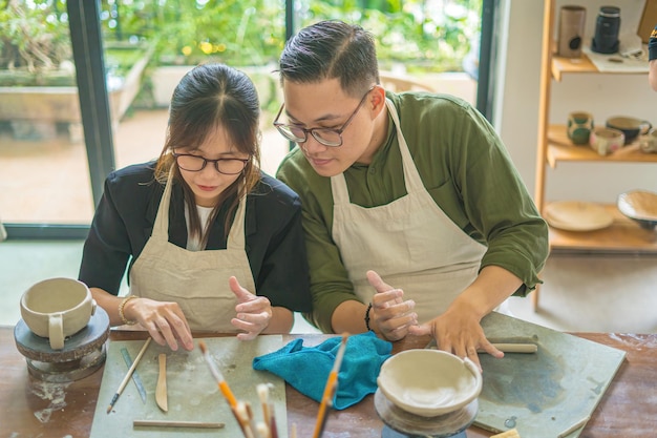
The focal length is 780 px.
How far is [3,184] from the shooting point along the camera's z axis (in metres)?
4.18

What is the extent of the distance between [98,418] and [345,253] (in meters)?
0.87

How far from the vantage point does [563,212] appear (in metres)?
3.69

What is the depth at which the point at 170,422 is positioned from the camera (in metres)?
1.54

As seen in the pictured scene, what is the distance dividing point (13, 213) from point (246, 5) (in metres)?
1.65

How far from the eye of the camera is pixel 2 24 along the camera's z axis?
375cm

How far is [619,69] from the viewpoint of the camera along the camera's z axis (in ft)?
10.3

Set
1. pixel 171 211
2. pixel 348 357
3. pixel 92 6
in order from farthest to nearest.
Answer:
1. pixel 92 6
2. pixel 171 211
3. pixel 348 357

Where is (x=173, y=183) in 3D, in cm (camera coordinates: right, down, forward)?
(-40, -9, 205)

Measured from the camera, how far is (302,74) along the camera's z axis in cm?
189

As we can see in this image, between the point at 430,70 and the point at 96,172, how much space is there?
187 cm

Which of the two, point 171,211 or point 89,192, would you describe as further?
point 89,192

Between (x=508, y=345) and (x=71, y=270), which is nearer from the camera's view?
(x=508, y=345)

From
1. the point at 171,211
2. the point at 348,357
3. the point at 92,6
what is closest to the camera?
the point at 348,357

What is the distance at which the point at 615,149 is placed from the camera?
3.33 metres

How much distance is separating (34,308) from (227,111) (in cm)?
63

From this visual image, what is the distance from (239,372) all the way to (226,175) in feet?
1.65

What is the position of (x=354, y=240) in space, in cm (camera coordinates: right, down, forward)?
(7, 6, 218)

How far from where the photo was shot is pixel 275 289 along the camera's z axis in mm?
2041

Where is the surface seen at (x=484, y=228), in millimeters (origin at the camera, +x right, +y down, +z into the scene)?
(422, 26, 2123)

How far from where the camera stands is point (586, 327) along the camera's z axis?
3.35 m

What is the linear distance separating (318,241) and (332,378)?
0.96 metres

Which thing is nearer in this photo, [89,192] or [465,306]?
[465,306]
